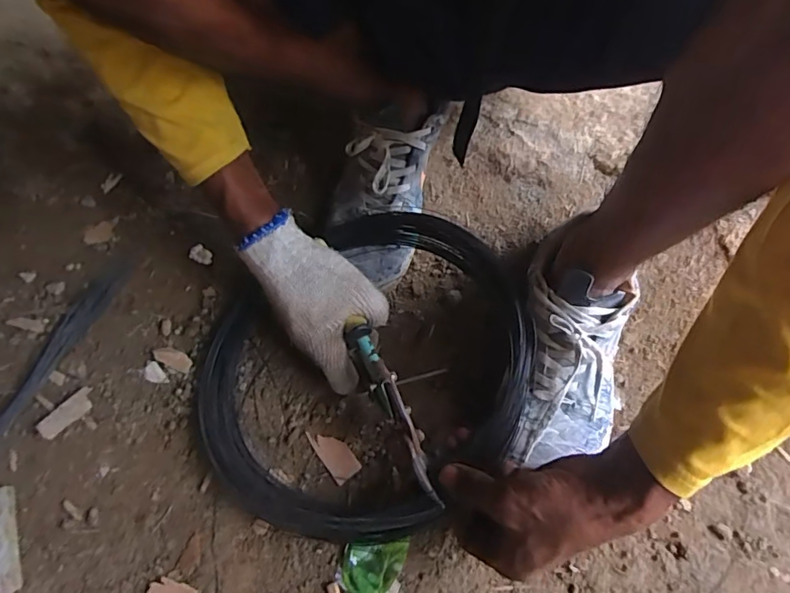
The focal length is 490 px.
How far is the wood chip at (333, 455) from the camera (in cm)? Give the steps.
Edge pixels: (306, 431), (344, 483)
True size ~ 6.1 cm
Apparent size = sqrt((344 - 306)**2 + (483 - 431)**2) = 64 px
Depth = focal length * true size / apparent size = 490 * 6.1 / 64 = 46.7 cm
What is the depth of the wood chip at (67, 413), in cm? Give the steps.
Edge pixels: (38, 432), (91, 390)
True size ~ 6.6 cm
Apparent size = sqrt((91 - 38)**2 + (432 - 390)**2) = 68 px
Depth = focal length * true size / apparent size = 490 * 6.6 / 68 = 47.6 cm
